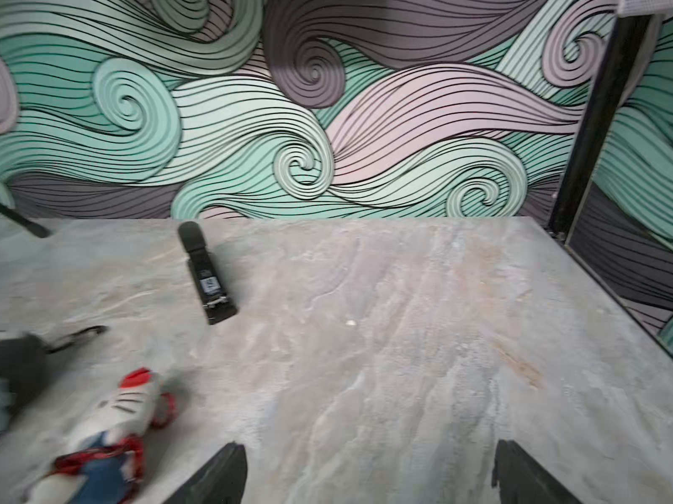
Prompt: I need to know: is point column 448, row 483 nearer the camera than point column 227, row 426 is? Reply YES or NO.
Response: YES

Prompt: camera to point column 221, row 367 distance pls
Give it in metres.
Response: approx. 0.283 m

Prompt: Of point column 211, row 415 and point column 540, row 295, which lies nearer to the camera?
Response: point column 211, row 415

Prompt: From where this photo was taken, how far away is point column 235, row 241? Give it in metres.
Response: approx. 0.452 m

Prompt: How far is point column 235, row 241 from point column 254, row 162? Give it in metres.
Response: approx. 0.164 m

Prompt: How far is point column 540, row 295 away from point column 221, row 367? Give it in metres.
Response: approx. 0.346 m

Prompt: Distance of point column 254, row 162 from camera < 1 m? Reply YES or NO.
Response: YES

